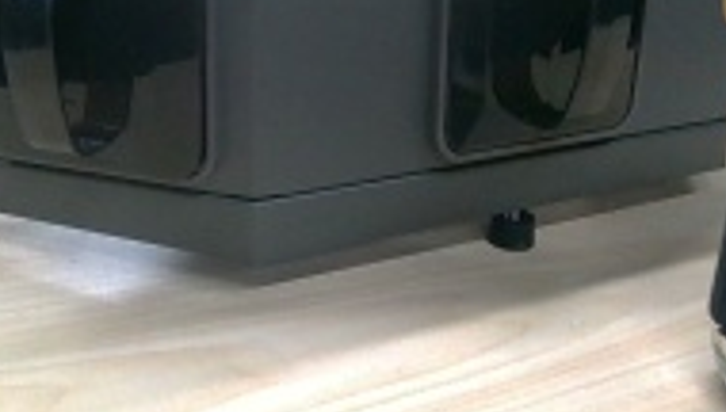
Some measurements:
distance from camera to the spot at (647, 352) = 22.8 cm
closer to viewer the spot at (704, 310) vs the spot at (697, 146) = the spot at (704, 310)
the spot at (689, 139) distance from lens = 31.5 cm
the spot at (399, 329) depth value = 23.0 cm
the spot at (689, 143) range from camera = 31.6 cm
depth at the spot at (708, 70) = 30.7 cm
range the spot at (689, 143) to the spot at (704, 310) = 8.6 cm
